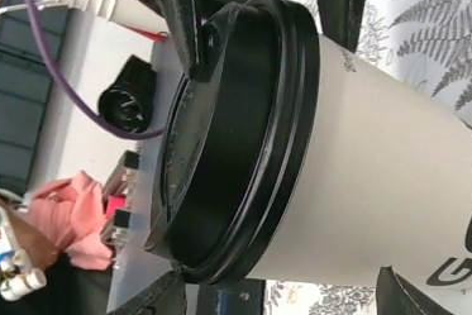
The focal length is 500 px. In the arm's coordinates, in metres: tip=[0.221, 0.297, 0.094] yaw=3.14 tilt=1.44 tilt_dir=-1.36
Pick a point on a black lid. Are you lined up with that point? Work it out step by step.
Black lid: at (242, 122)
Going straight down, the gripper lands at: (284, 283)
Error right in the picture ~ 0.036 m (measured parallel to the ground, though from here the point appears left of the landing spot)
Error up in the picture ~ 0.022 m
Picture right, in the arm's axes = (cos(yaw), sin(yaw)) = (cos(3.14), sin(3.14)) = (-1.000, 0.002)
Picture up, in the arm's axes = (-sin(yaw), cos(yaw)) = (-0.002, -1.000)
Move = error right * picture right + error up * picture up = 0.036 * (-1.000, 0.002) + 0.022 * (-0.002, -1.000) = (-0.036, -0.022) m
Target = tip + move = (0.221, 0.297) + (-0.036, -0.022) = (0.185, 0.275) m
Distance to move = sqrt((-0.036)**2 + (-0.022)**2) = 0.042 m
Lined up (within 0.02 m)? 0.042 >= 0.02, so no
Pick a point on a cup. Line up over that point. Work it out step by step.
Cup: at (309, 168)
Going straight down, the gripper lands at: (284, 283)
Error right in the picture ~ 0.036 m
Error up in the picture ~ 0.016 m
Picture right, in the arm's axes = (cos(yaw), sin(yaw)) = (cos(3.14), sin(3.14)) = (-1.000, 0.002)
Picture up, in the arm's axes = (-sin(yaw), cos(yaw)) = (-0.002, -1.000)
Move = error right * picture right + error up * picture up = 0.036 * (-1.000, 0.002) + 0.016 * (-0.002, -1.000) = (-0.036, -0.016) m
Target = tip + move = (0.221, 0.297) + (-0.036, -0.016) = (0.185, 0.281) m
Distance to move = sqrt((-0.036)**2 + (-0.016)**2) = 0.039 m
Lined up already (within 0.02 m)? 0.039 >= 0.02, so no
